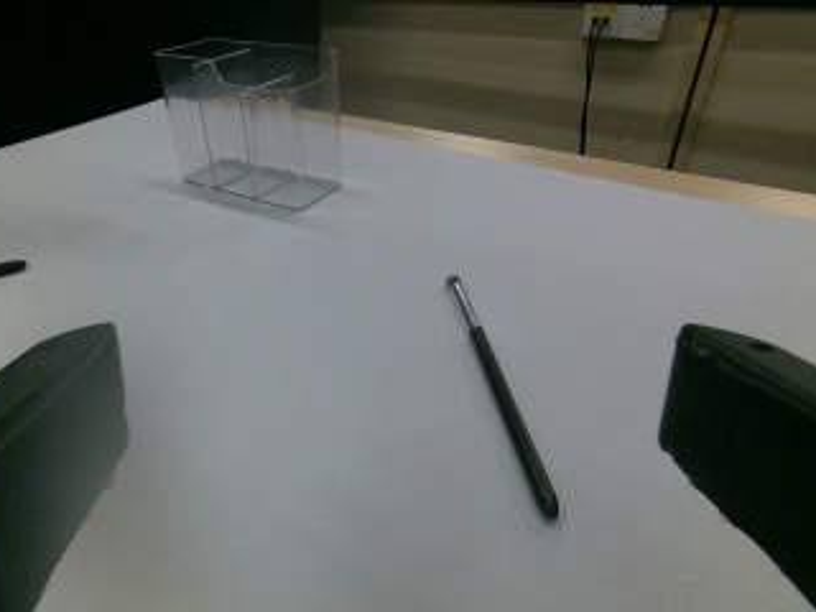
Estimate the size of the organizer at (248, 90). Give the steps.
Actual size ≈ 12.4 cm
Edge pixels: (246, 40), (251, 198)
Apparent size = √((251 - 246)² + (198 - 40)²) = 158 px
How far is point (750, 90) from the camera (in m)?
1.208
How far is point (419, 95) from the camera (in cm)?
162.2
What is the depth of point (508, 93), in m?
1.480
